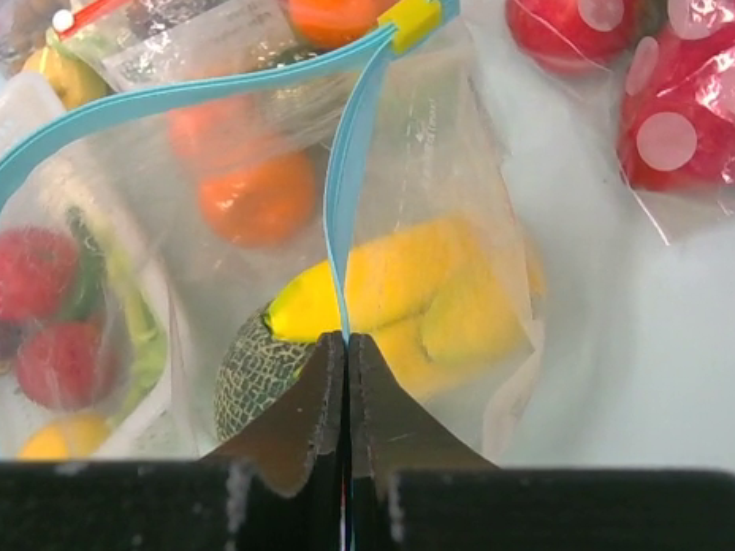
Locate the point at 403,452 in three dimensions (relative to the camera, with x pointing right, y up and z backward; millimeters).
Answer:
(5, -23, -80)

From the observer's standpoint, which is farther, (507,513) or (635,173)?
(635,173)

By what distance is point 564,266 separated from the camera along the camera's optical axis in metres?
0.345

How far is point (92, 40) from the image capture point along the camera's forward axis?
1.306 ft

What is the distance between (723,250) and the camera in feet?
0.988

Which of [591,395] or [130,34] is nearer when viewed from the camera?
[591,395]

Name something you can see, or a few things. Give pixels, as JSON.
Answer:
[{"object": "zip-top bag", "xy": [444, 143]}]

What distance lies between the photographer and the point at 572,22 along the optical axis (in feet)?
1.013

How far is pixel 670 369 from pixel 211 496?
0.975 feet

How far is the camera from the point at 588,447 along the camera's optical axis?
288 millimetres

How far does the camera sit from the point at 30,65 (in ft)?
1.566

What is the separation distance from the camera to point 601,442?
11.27 inches

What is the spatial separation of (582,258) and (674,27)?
126 mm

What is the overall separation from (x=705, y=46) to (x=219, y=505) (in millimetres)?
274

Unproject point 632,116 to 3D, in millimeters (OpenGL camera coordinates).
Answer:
(113, 68, -269)

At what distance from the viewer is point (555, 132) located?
0.388 m

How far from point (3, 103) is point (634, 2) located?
429mm

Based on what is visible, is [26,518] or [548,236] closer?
[26,518]
